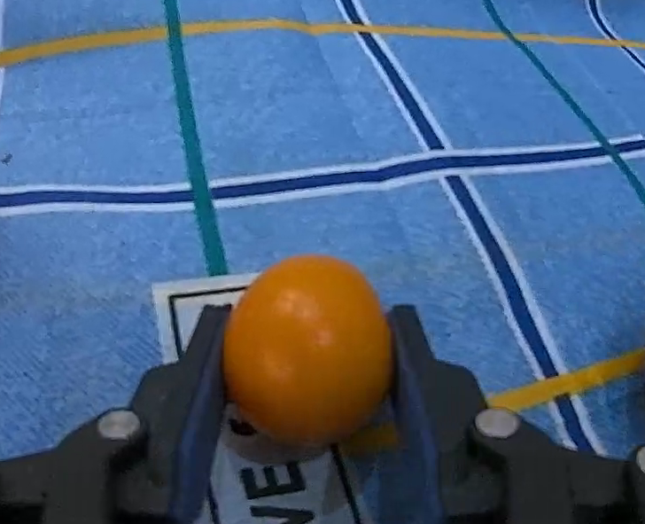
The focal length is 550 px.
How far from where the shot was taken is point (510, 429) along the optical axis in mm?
80

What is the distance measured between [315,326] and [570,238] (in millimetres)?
104

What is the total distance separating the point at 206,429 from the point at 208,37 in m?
0.157

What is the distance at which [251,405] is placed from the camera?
0.100 metres

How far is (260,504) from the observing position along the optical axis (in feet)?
0.370

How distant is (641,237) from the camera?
6.54 inches

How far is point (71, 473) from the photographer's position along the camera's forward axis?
0.227ft

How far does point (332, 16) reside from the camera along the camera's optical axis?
212mm

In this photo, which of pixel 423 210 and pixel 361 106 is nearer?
pixel 423 210

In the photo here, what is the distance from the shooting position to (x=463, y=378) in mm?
96

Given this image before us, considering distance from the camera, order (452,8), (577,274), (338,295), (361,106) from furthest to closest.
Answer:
1. (452,8)
2. (361,106)
3. (577,274)
4. (338,295)

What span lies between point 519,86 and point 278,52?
10.0 centimetres

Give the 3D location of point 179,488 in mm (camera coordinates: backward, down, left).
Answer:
(-75, 35, 21)

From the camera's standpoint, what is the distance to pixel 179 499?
0.241 ft

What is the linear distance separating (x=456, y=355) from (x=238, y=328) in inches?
2.45

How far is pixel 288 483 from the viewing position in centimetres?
11.6

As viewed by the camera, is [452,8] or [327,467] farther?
[452,8]

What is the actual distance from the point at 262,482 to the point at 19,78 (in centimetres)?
16.7

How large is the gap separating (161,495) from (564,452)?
6.2cm

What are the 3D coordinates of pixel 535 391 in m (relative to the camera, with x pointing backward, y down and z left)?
(-0.134, 0.036, -0.056)

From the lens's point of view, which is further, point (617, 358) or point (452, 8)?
point (452, 8)

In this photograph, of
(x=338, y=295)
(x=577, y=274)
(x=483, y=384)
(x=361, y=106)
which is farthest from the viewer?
(x=361, y=106)

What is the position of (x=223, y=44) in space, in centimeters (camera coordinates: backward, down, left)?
(-19.3, -8.3, 3.8)
